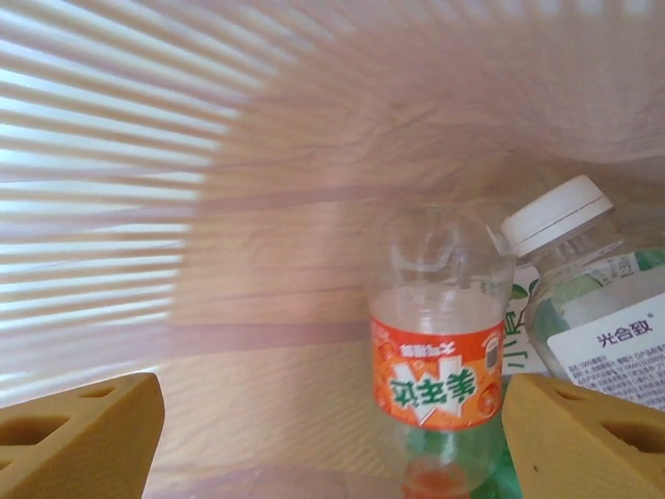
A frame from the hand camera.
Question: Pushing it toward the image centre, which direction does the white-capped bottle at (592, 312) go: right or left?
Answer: left

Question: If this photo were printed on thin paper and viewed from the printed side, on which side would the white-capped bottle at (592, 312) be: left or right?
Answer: right

